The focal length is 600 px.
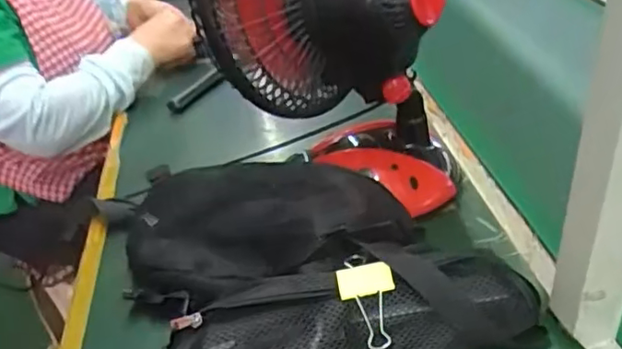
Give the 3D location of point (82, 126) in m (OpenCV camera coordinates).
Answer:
(-0.307, -0.062, 0.844)

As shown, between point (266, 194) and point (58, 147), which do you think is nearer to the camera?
point (266, 194)

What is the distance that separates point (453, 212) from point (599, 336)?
0.203 meters

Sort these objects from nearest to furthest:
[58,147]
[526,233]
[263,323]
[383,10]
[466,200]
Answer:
[263,323] < [383,10] < [526,233] < [466,200] < [58,147]

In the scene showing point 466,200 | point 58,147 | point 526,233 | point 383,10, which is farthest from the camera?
point 58,147

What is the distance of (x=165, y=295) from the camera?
52.4 centimetres

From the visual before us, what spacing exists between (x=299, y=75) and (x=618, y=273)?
0.309 metres

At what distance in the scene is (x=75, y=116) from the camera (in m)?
0.834

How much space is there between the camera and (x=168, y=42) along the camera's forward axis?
1.002 metres

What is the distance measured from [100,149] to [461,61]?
76.5cm

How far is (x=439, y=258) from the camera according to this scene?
43.8cm

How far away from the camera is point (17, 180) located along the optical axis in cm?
90.8

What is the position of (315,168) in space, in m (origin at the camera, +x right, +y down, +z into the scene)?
(0.005, -0.005, 0.537)

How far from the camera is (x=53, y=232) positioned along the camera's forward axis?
921 millimetres

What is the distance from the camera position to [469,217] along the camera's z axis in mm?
584

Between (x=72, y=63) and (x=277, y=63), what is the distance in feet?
1.606

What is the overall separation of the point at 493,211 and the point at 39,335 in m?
1.787

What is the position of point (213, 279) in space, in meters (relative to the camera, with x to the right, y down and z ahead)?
(-0.084, 0.092, 0.519)

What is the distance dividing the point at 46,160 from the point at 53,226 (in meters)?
0.100

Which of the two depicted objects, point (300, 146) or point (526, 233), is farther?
point (300, 146)

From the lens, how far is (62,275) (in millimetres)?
1010

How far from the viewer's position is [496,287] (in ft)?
1.413
